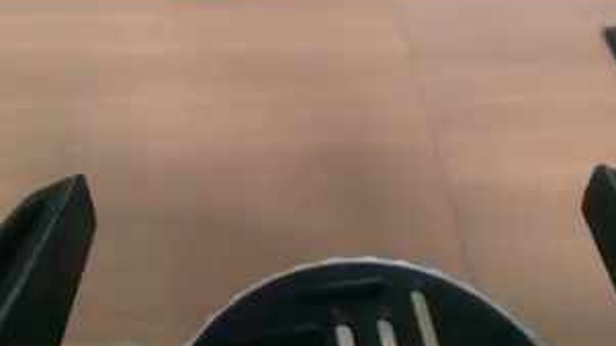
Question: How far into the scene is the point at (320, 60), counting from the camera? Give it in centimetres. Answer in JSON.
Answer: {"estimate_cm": 58.7}

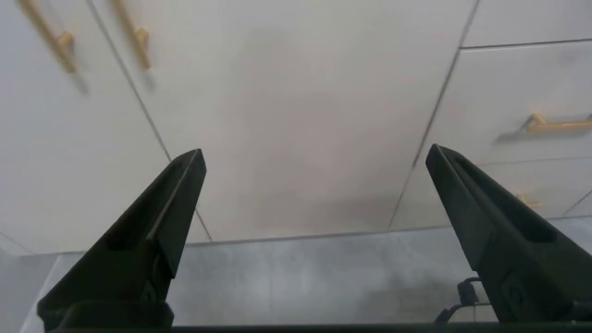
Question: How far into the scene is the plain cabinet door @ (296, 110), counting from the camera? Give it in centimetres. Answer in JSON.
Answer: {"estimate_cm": 42.3}

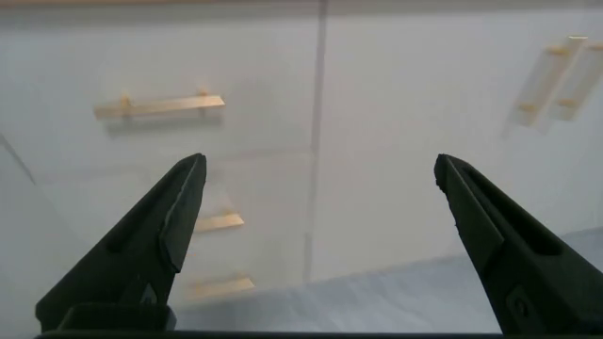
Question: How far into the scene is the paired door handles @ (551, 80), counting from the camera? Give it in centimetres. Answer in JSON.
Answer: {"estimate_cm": 55.9}

